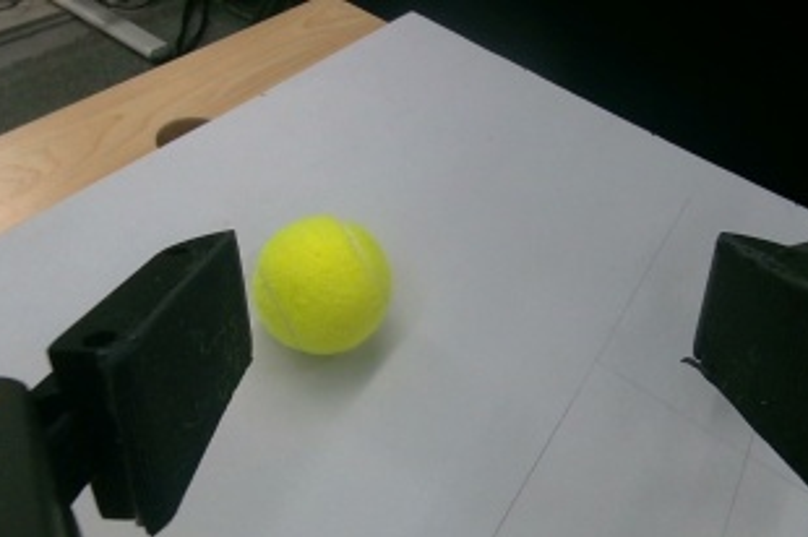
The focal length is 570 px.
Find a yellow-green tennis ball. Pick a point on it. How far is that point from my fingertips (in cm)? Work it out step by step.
Where the fingertips would meet: pixel (462, 288), depth ≈ 10.8 cm
Yellow-green tennis ball: pixel (321, 275), depth ≈ 24.7 cm
Forward = object depth − fingertip depth = 24.7 − 10.8 = 13.9 cm
Right of the fingertips ≈ -5.5 cm
Down from the fingertips ≈ -1.2 cm
Distance = √(forward² + right² + down²) = √(13.9² + (-5.5)² + (-1.2)²) = 15.0 cm
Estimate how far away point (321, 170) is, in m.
0.379
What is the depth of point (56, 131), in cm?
38.8
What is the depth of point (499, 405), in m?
0.294
